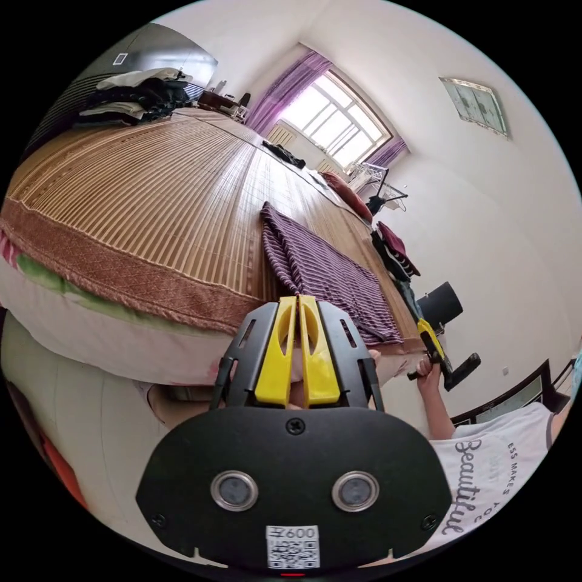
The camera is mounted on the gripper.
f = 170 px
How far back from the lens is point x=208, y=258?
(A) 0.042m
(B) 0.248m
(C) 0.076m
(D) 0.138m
(B) 0.248m
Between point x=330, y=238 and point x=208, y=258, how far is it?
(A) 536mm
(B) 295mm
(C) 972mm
(A) 536mm
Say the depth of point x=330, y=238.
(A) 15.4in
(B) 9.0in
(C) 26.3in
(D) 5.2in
(C) 26.3in
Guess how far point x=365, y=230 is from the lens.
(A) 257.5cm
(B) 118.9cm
(B) 118.9cm
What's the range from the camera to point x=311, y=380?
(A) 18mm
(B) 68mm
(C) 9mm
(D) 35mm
(B) 68mm
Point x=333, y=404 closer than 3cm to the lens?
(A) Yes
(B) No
(B) No
